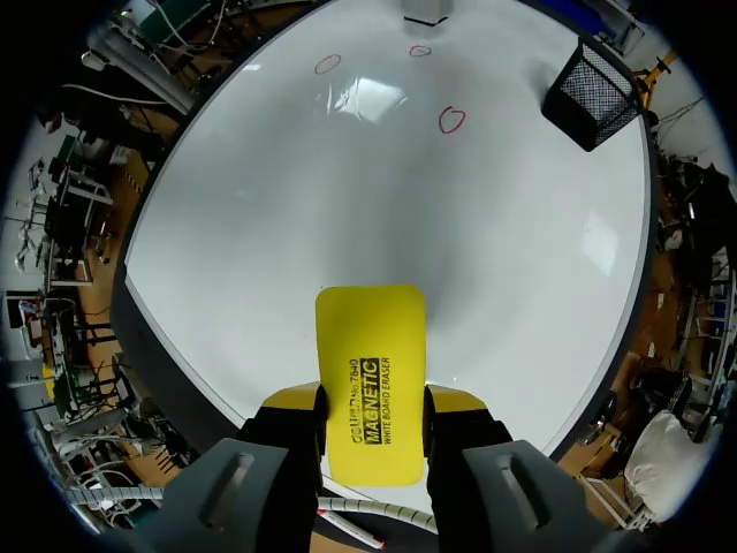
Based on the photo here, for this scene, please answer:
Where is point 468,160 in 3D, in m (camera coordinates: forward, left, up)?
(0.172, -0.077, 0.100)

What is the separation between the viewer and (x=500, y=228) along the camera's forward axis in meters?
0.168

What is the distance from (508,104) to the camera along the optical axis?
0.167 m

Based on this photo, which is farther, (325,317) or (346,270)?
(346,270)

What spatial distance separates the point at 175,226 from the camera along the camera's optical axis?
20.5cm

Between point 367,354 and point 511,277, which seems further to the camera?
point 511,277

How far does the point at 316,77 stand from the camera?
190 millimetres

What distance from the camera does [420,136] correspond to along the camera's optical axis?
6.96 inches

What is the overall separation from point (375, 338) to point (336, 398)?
3.2 centimetres

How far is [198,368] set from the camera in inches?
7.74

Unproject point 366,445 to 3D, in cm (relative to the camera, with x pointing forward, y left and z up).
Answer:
(9.2, 0.3, -7.3)

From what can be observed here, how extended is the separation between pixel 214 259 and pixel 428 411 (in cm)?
21.9

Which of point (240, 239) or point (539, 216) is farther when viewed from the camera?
point (240, 239)

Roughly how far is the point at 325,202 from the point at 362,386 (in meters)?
0.144

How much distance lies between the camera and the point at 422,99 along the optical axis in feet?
0.582

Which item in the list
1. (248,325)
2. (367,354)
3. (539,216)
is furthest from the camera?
(248,325)

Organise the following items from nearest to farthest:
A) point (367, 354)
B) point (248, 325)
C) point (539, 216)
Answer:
point (367, 354) → point (539, 216) → point (248, 325)

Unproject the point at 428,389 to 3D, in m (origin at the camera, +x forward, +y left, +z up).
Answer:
(0.094, -0.023, -0.046)

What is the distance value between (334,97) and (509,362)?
288 millimetres

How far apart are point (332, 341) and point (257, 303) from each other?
12.4cm

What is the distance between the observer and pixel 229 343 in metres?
0.192

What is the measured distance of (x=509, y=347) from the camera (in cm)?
16.5

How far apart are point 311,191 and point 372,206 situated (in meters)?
0.053
